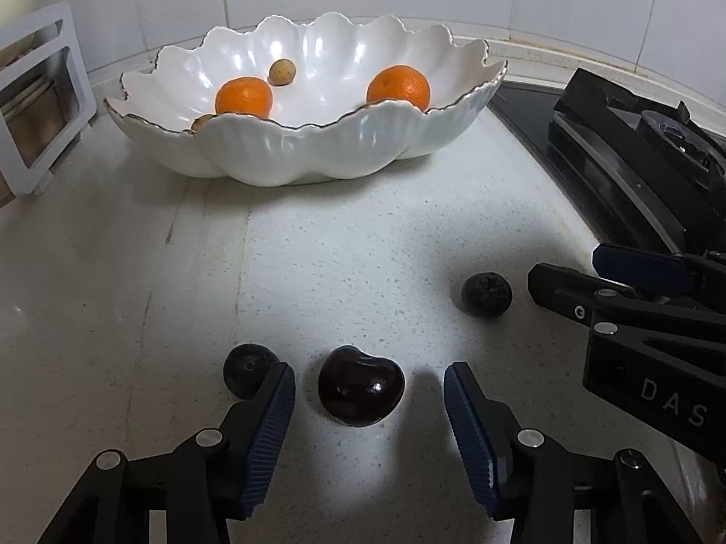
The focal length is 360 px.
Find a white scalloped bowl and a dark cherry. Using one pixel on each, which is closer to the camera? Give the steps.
White scalloped bowl: pixel (315, 156), depth ≈ 15.7 cm
Dark cherry: pixel (360, 392), depth ≈ 11.1 cm
Comparison: 11.1 < 15.7
Closer to the camera: dark cherry
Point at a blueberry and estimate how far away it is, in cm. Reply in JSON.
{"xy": [248, 367], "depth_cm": 12.3}
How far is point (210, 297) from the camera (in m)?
0.158
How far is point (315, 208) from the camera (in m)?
0.200
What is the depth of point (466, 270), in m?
0.172
